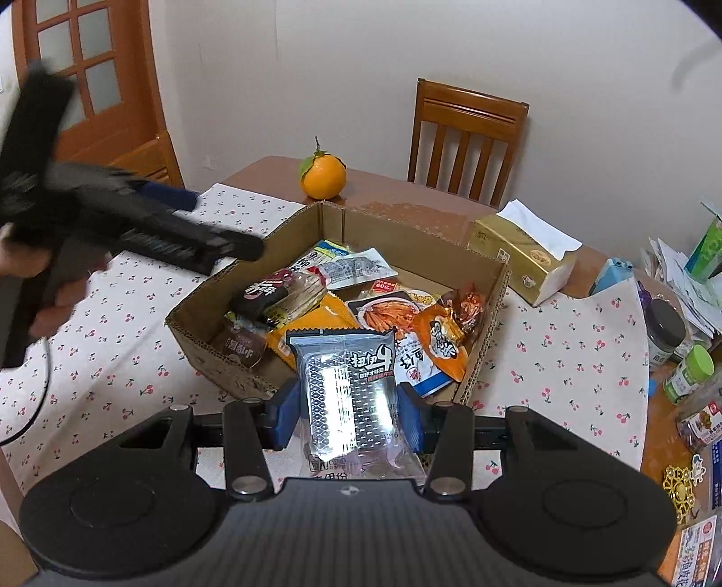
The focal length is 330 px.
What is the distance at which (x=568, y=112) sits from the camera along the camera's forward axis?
79.6cm

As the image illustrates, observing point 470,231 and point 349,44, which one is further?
point 349,44

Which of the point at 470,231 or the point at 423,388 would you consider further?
the point at 470,231

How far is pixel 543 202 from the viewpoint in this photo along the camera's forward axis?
3.483 feet

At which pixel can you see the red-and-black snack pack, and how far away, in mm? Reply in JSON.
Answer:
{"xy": [264, 294], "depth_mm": 323}

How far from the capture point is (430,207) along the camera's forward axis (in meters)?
0.559

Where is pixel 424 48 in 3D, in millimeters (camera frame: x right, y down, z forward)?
(261, -909, 886)

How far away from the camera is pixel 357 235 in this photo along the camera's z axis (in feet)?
1.392

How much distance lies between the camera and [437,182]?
45.79 inches

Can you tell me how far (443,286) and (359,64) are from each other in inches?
43.45

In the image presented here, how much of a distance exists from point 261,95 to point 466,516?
169.0cm

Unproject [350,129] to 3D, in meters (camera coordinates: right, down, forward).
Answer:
(0.005, -0.747, 1.253)

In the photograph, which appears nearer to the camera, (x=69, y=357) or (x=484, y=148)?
(x=69, y=357)

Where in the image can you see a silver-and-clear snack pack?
[350, 389]

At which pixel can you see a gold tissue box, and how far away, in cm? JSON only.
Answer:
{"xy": [524, 262], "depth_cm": 38.0}

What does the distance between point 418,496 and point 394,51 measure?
4.327 ft

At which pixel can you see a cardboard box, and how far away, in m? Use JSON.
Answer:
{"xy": [492, 312], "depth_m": 0.294}

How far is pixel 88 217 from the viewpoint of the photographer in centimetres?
12.3

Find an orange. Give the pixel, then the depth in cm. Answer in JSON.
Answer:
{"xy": [323, 176], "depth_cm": 52.2}

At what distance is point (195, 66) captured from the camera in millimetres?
1309

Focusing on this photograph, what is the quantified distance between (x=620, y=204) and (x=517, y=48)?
65.5 cm

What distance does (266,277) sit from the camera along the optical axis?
37.6 cm
